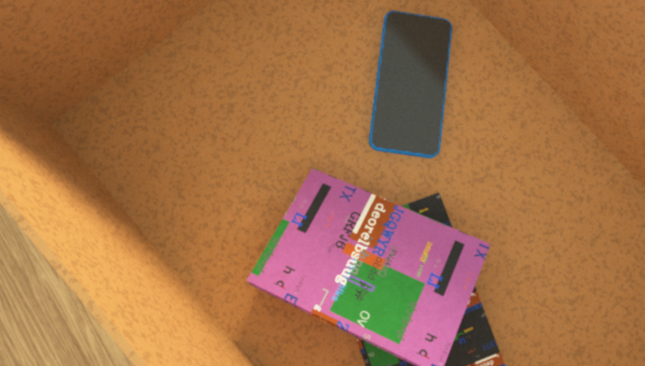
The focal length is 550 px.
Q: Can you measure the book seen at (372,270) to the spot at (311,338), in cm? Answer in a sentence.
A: It comes to 9.2 cm.
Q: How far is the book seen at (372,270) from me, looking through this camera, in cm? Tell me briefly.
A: 46.4 cm from the camera.
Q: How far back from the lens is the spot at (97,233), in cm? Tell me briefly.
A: 38.5 cm from the camera.
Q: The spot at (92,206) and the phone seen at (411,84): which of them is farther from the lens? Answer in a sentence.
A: The phone seen at (411,84) is more distant.
